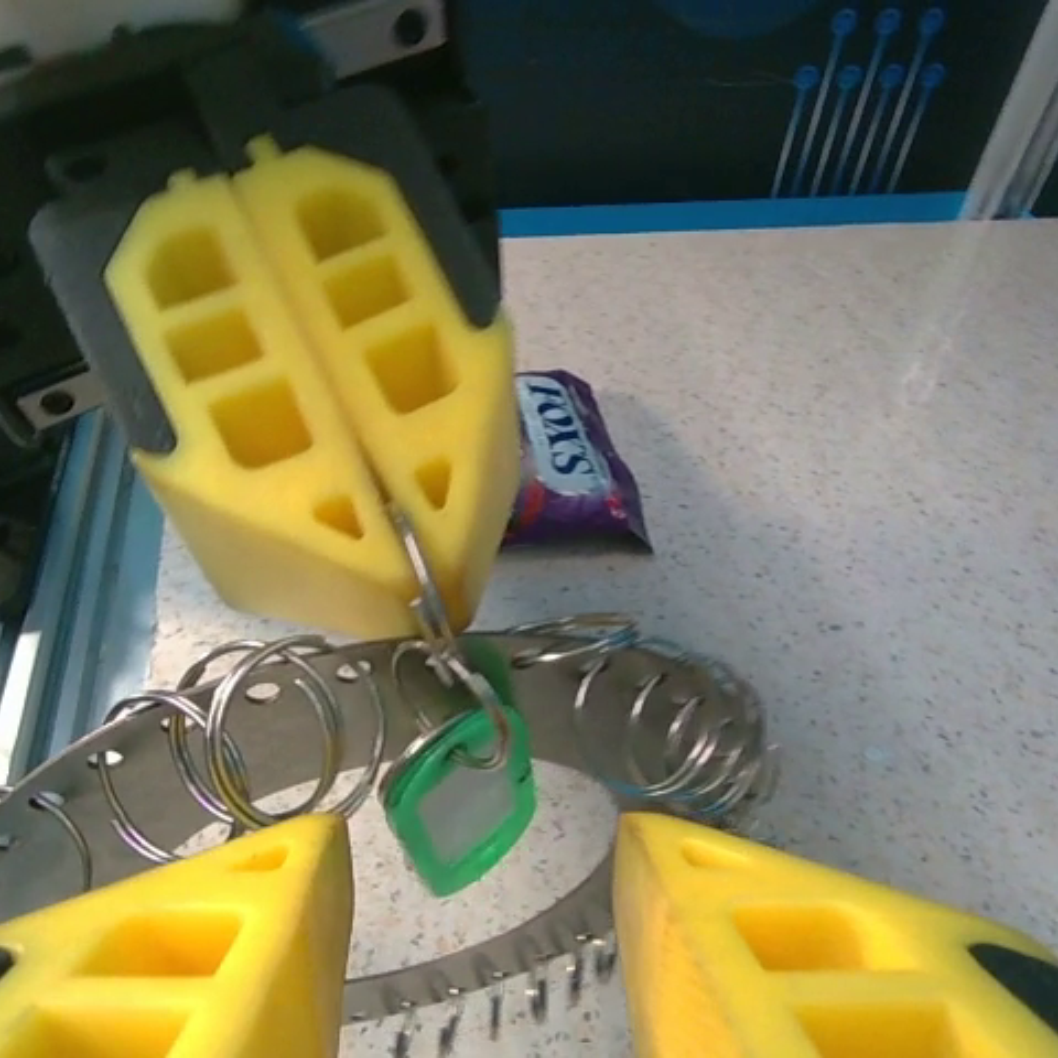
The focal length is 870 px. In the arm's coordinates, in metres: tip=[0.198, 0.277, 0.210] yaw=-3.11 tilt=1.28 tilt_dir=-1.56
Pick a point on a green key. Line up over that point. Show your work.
Green key: at (459, 799)
Where the gripper would land: below the image
Offset right in the image ~ -0.003 m
Offset up in the image ~ 0.014 m
Image right, in the arm's axes = (cos(yaw), sin(yaw)) = (cos(-3.11), sin(-3.11)) = (-1.000, -0.032)
Image up, in the arm's axes = (-sin(yaw), cos(yaw)) = (0.032, -1.000)
Move = offset right * image right + offset up * image up = -0.003 * (-1.000, -0.032) + 0.014 * (0.032, -1.000) = (0.003, -0.014) m
Goal = tip + move = (0.198, 0.277) + (0.003, -0.014) = (0.201, 0.263) m
Length of the move = sqrt(0.003**2 + (-0.014)**2) = 0.014 m
Lined up already (within 0.02 m)? 0.014 < 0.02, so yes
